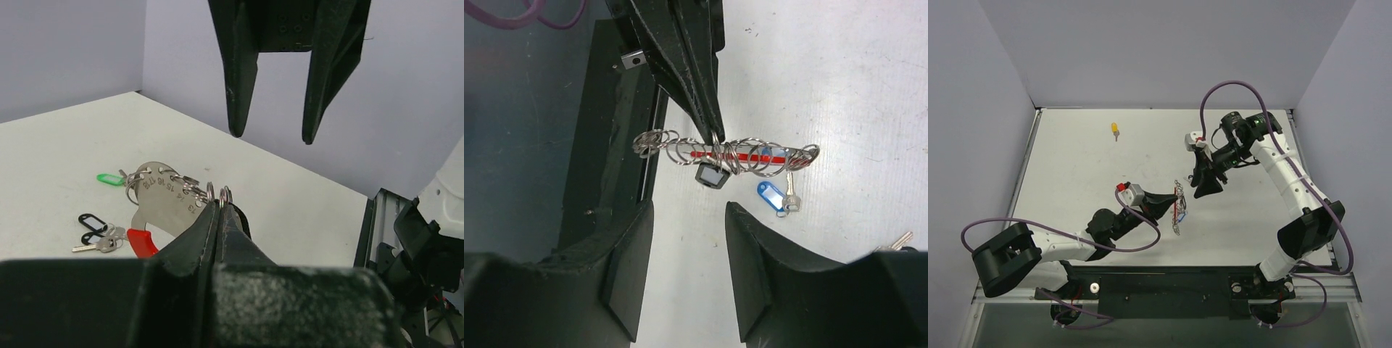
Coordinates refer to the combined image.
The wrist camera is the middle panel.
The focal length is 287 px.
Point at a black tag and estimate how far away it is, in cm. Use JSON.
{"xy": [710, 175], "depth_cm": 18.9}
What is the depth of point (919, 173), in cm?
34.1
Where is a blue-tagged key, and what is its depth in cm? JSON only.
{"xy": [774, 196], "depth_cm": 38.1}
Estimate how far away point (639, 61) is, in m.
0.217
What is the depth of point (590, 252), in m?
0.080
